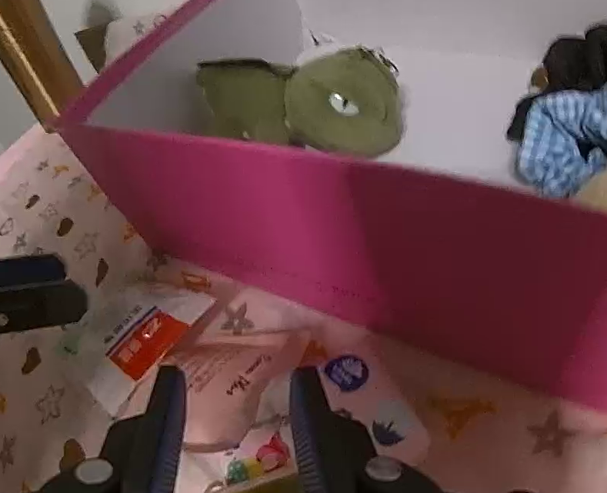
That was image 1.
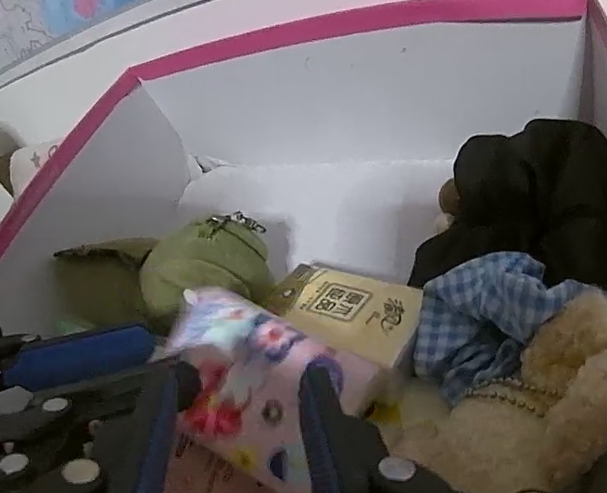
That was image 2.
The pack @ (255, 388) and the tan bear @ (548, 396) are 9.5 centimetres apart.
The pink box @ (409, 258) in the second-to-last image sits 14.9 centimetres from the camera.
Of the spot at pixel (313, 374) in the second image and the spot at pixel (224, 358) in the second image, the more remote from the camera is the spot at pixel (224, 358) in the second image.
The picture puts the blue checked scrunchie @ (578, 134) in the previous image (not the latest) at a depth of 18.8 centimetres.
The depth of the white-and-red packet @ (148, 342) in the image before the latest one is 21.0 centimetres.
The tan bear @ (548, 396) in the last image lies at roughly 11.4 centimetres from the camera.
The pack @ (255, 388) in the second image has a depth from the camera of 15.7 centimetres.
